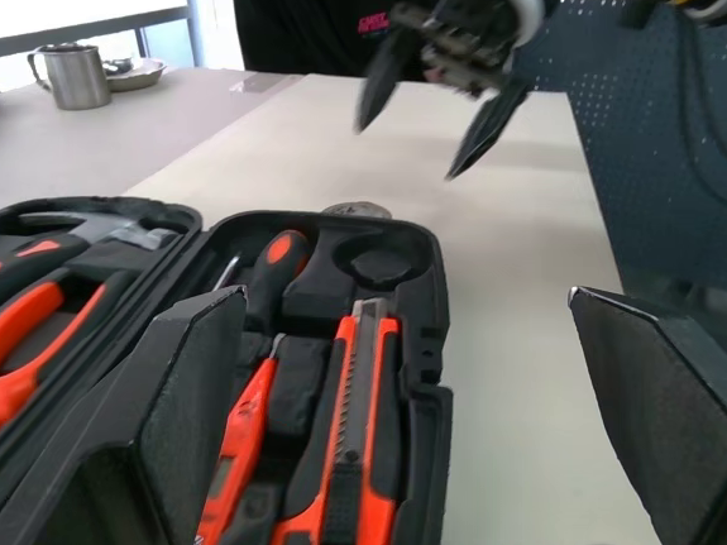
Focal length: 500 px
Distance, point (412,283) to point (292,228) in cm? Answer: The distance is about 10.0 centimeters.
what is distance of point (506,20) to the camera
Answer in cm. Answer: Somewhere near 30.3 centimeters.
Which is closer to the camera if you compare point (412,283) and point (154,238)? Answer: point (412,283)
